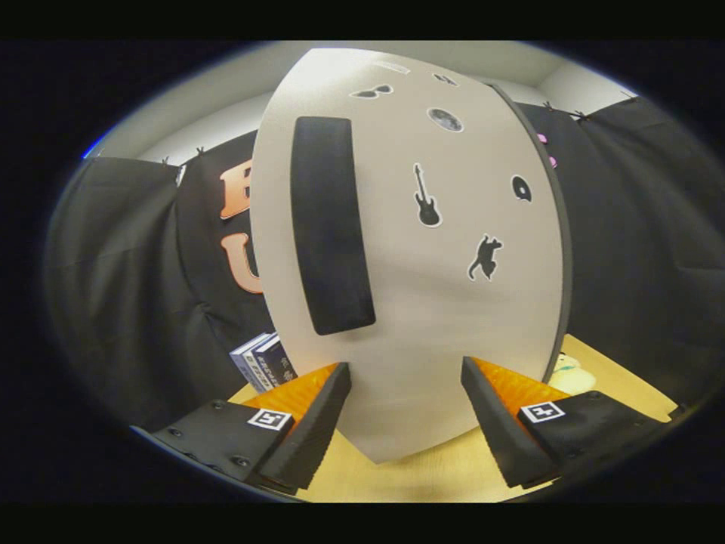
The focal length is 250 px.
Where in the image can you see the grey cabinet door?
(402, 326)

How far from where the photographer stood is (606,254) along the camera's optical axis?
636 millimetres

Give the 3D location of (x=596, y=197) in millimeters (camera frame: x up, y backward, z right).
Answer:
(379, -628, 937)

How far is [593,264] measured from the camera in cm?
67.2

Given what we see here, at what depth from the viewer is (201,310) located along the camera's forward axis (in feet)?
3.151

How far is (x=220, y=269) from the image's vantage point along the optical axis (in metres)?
1.070

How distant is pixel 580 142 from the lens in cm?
60.6

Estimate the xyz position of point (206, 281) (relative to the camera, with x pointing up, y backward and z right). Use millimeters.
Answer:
(-41, -1003, -743)

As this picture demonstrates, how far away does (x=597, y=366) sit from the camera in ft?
1.321

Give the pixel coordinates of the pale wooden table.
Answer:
(433, 477)

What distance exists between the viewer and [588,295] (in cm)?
69.5

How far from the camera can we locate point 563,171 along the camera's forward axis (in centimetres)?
67.8
